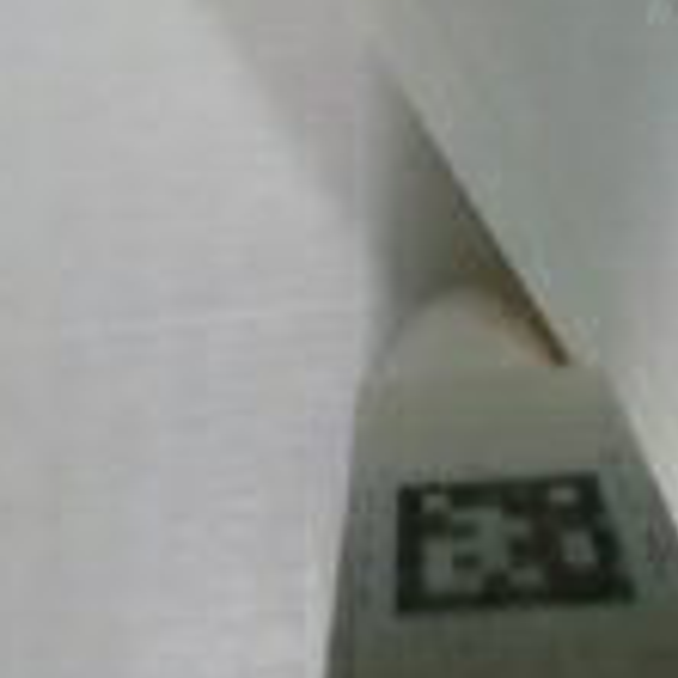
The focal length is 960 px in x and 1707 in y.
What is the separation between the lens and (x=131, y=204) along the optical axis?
14.9 centimetres

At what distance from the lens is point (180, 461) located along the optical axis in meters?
0.15

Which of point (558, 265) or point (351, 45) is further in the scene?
point (351, 45)

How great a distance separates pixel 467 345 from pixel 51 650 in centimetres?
7.3

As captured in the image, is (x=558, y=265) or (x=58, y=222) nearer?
(x=558, y=265)

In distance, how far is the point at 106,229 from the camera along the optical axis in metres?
0.15

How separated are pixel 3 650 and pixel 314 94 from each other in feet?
0.23

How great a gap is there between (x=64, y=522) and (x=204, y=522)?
2.1 cm

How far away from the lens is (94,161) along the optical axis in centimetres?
14.9

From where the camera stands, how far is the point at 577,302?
0.12 metres

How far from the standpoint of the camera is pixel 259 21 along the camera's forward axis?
5.71 inches

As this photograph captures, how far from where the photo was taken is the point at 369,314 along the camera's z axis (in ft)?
0.49

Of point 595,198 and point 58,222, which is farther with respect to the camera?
point 58,222

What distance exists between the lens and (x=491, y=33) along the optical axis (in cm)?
11.8

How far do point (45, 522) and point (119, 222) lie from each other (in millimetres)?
29

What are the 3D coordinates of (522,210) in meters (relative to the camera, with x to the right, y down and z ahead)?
(0.023, -0.009, 0.120)

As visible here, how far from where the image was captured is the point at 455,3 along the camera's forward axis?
0.387 feet

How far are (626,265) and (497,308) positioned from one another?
0.02 meters

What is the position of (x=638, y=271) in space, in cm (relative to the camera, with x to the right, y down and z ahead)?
(3.8, -0.5, 12.1)

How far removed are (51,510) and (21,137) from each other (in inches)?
1.26

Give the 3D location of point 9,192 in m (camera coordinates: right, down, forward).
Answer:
(-0.048, -0.012, 0.150)
